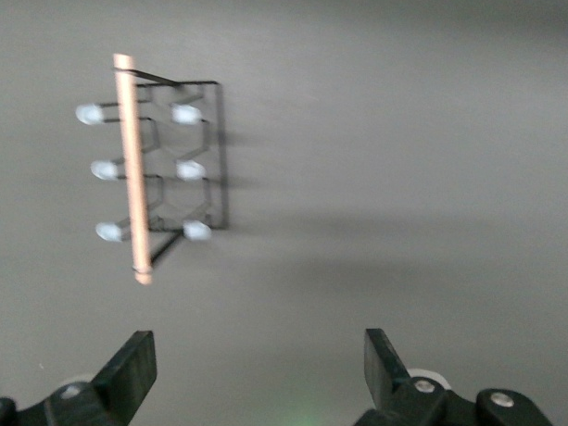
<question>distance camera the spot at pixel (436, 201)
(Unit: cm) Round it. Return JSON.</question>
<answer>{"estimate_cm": 57}</answer>
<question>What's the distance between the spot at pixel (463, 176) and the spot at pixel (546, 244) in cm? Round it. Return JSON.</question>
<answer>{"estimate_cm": 19}</answer>
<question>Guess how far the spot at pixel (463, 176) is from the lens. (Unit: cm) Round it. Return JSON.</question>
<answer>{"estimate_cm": 56}</answer>
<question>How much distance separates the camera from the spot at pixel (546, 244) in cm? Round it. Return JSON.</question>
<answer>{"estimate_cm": 58}</answer>
